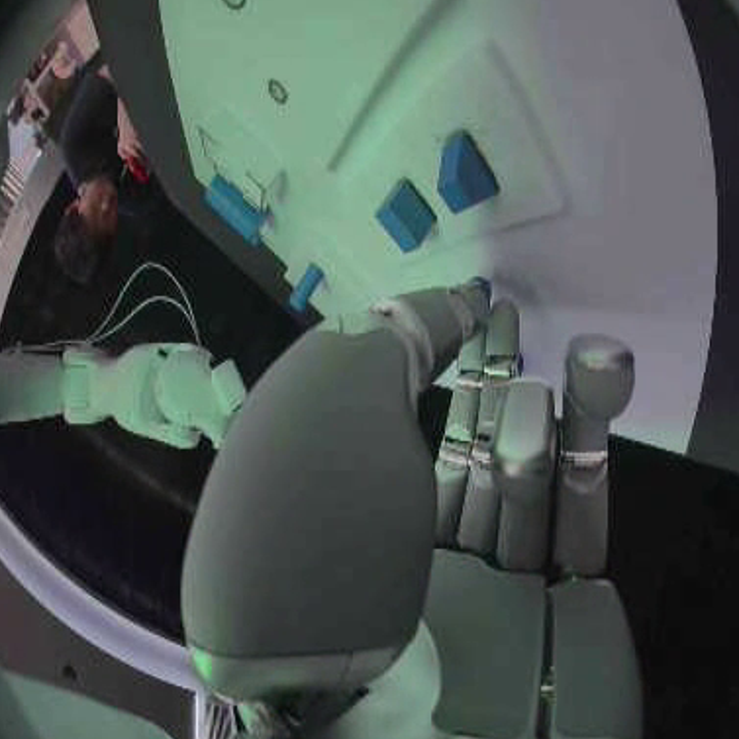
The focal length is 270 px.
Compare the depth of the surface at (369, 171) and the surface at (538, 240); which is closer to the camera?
surface at (538, 240)

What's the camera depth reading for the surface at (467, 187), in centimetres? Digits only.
7.6

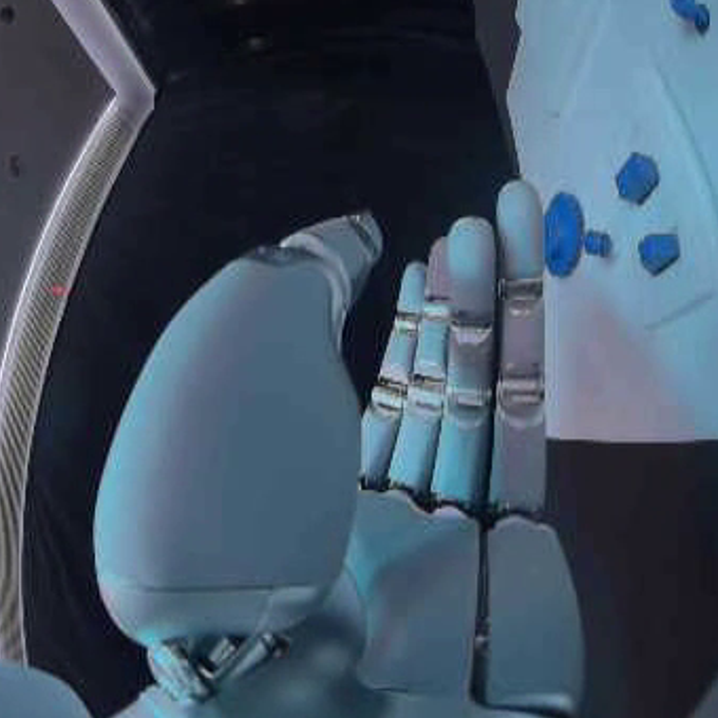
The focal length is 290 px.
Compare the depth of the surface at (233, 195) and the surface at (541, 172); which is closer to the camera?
surface at (541, 172)

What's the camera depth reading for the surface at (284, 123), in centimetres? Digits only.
83.6

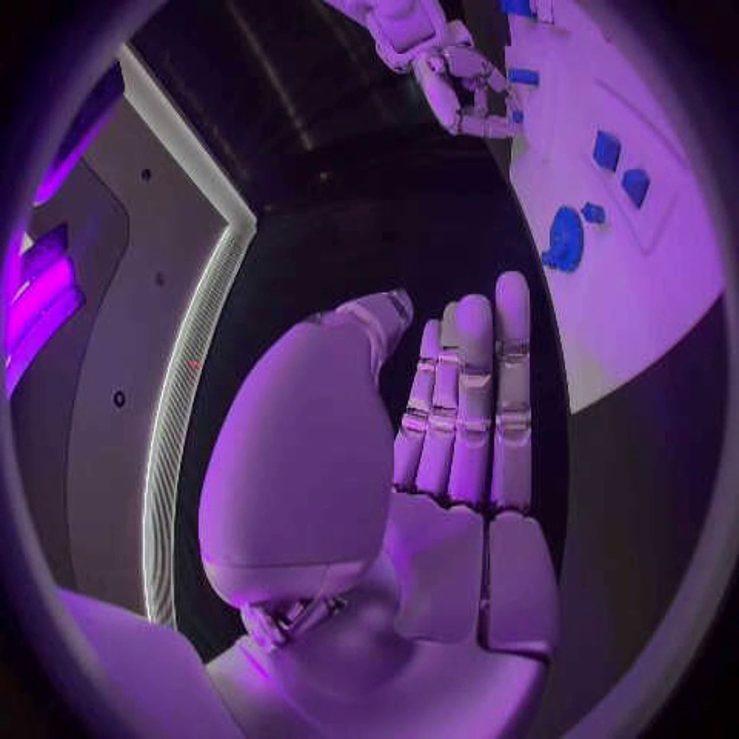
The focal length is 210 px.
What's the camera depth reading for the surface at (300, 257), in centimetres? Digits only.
101.7

